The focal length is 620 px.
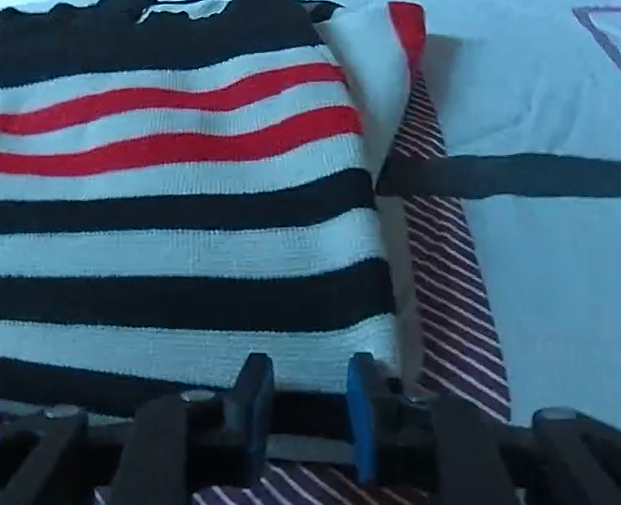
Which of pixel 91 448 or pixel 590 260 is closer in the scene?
pixel 91 448

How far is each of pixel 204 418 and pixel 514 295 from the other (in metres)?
0.127

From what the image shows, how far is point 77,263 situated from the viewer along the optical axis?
0.193 m

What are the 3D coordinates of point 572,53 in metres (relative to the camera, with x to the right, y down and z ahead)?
(0.143, -0.108, 0.307)

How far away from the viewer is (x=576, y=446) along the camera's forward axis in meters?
0.079

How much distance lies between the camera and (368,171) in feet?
0.685

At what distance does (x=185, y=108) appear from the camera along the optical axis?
0.804 feet

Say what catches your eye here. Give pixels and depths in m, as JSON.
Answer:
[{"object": "sweater", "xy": [43, 195], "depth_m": 0.217}]

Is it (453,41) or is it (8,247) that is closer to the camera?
(8,247)

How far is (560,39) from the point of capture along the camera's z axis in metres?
0.320

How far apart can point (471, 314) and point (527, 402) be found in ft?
0.115

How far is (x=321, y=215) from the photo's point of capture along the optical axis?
0.195m

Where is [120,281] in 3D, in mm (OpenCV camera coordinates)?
(-59, 9, 186)

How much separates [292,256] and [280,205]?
0.92 inches

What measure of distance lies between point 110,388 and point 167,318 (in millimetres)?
27

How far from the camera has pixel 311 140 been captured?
0.219m

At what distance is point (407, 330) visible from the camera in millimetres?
184

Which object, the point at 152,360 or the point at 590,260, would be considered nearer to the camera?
the point at 152,360
